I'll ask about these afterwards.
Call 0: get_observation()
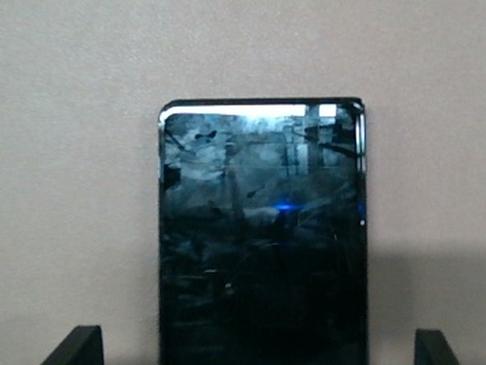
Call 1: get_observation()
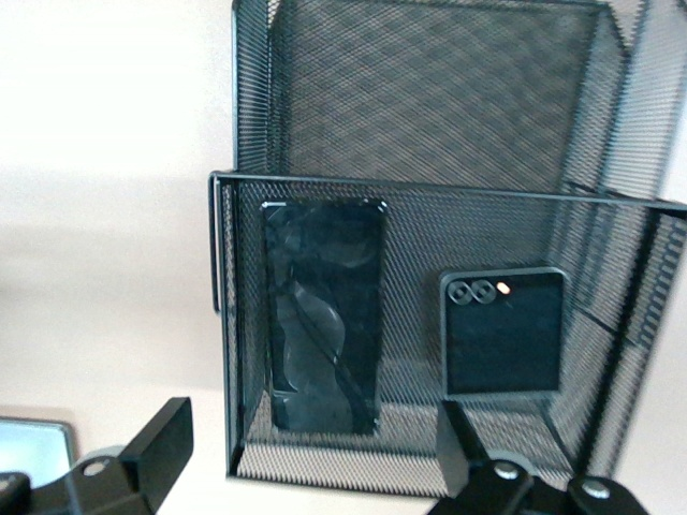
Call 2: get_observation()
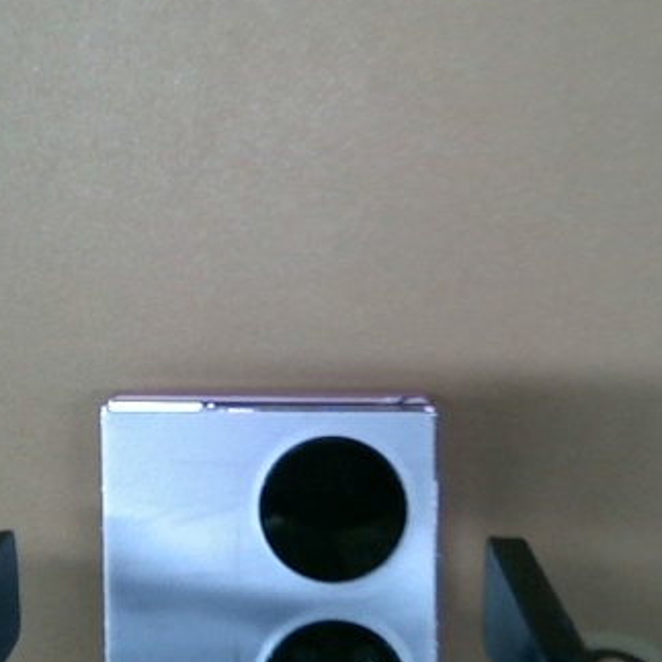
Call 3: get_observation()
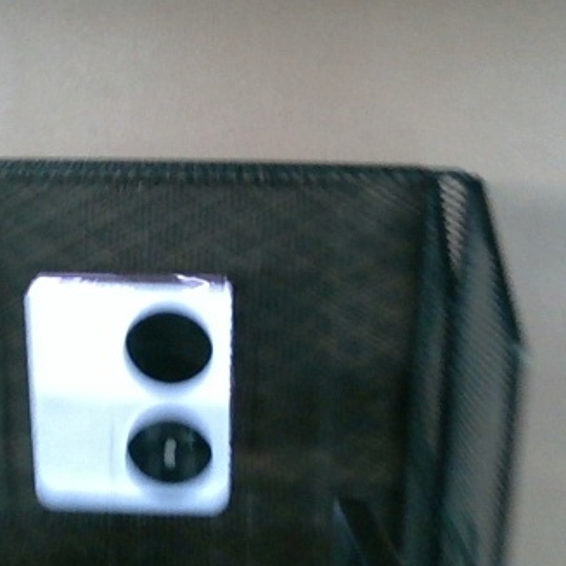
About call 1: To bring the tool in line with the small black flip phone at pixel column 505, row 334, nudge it right.
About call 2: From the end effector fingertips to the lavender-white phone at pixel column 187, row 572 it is 0.8 inches.
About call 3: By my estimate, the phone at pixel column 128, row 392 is 12.0 inches from the camera.
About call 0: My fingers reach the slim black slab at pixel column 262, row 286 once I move 0.0 inches left, 0.4 inches up and 0.7 inches forward.
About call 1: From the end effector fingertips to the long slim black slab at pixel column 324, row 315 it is 5.5 inches.
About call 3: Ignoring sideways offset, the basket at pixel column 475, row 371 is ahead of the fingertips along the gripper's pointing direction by 3.0 inches.
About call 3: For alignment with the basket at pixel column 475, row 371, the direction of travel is right.
